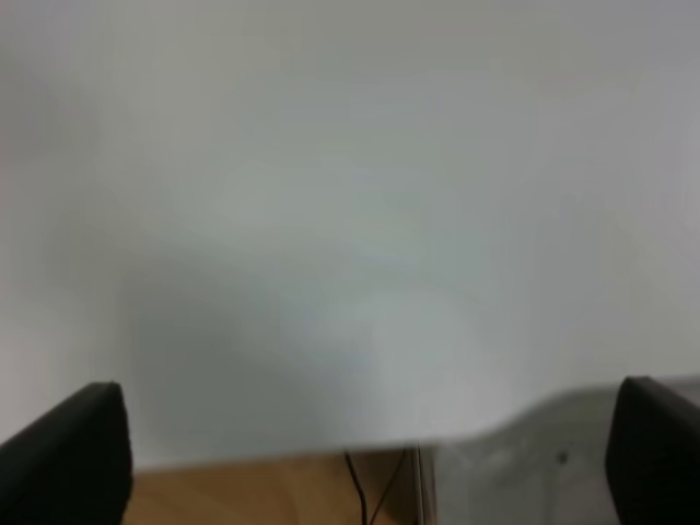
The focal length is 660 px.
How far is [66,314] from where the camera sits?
266 millimetres

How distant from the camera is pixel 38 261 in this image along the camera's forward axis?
0.843 ft

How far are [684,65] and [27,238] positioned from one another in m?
0.251

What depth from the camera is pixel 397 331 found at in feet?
0.924

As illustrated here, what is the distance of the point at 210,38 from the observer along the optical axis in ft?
0.749

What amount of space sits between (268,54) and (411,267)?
0.099m

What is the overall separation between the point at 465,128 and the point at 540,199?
43mm

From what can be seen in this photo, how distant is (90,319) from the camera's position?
0.268 metres

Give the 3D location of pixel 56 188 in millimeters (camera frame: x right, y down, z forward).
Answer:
(-107, -26, 246)

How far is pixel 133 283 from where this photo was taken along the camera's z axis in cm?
26.4

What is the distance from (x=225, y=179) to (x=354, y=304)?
0.073 m

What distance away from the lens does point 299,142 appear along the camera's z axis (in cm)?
24.6

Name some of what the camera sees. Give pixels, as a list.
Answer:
- cable (361, 493)

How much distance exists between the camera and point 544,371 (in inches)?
11.60

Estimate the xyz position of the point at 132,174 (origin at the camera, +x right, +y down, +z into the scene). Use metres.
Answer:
(-0.079, -0.031, 0.246)
